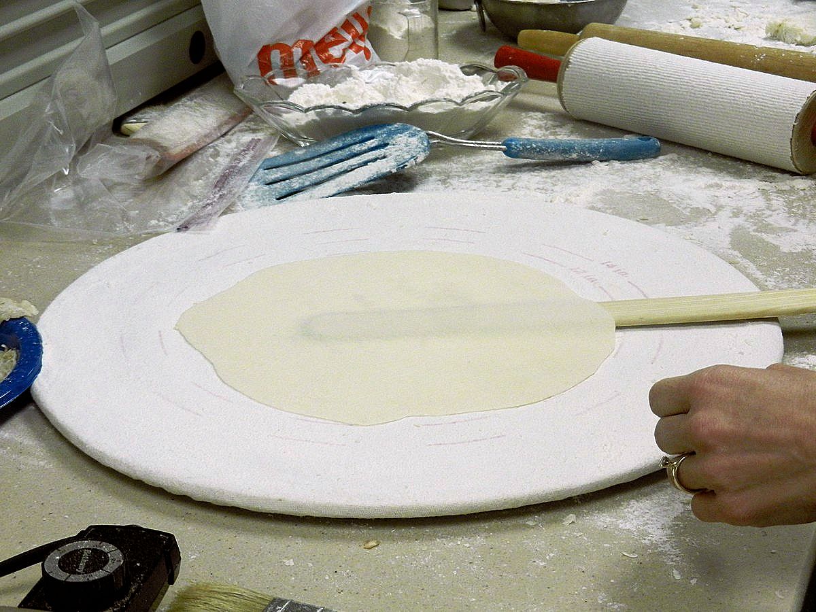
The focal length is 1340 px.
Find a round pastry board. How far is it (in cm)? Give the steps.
Position in the image: (392, 461)
Edges: (38, 381), (780, 341)
Size in the image = √((780 - 38)² + (381 - 341)²) = 743 px
Actual size ≈ 49.2 cm
Distance from the camera = focal length · actual size / size in the image = 1340 · 49.2 / 743 = 88.7 cm
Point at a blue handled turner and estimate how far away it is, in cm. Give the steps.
Position in the image: (406, 152)
Edges: (249, 179), (654, 139)
Size in the image = √((654 - 249)² + (179 - 139)²) = 407 px
Actual size ≈ 35.7 cm
Distance from the camera = focal length · actual size / size in the image = 1340 · 35.7 / 407 = 117.5 cm
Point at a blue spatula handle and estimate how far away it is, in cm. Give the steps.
Position in the image: (582, 149)
Edges: (505, 149), (658, 147)
Size in the image = √((658 - 505)² + (149 - 147)²) = 153 px
Actual size ≈ 13.7 cm
Distance from the camera = focal length · actual size / size in the image = 1340 · 13.7 / 153 = 120.0 cm
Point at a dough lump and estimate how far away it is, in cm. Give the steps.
Position in the image: (398, 336)
Edges: (183, 333), (613, 336)
Size in the image = √((613 - 183)² + (336 - 333)²) = 430 px
Actual size ≈ 29.6 cm
Distance from the camera = focal length · actual size / size in the image = 1340 · 29.6 / 430 = 92.2 cm
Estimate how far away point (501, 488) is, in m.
0.808
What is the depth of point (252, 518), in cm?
81.5
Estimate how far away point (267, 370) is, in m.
0.896
